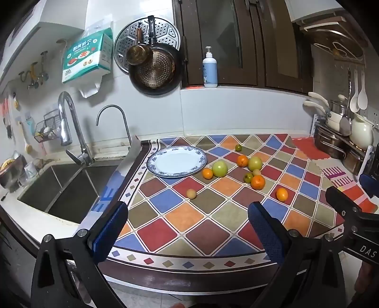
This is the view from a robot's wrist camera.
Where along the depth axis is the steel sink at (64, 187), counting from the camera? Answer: 18.2 inches, roughly.
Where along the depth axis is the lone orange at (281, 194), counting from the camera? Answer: 12.2 inches, roughly.
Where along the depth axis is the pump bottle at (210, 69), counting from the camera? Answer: 19.8 inches, roughly.
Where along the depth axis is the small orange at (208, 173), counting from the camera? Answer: 16.7 inches, roughly.
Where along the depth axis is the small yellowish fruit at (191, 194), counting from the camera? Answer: 14.2 inches, roughly.
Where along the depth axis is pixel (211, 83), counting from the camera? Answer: 21.2 inches, roughly.
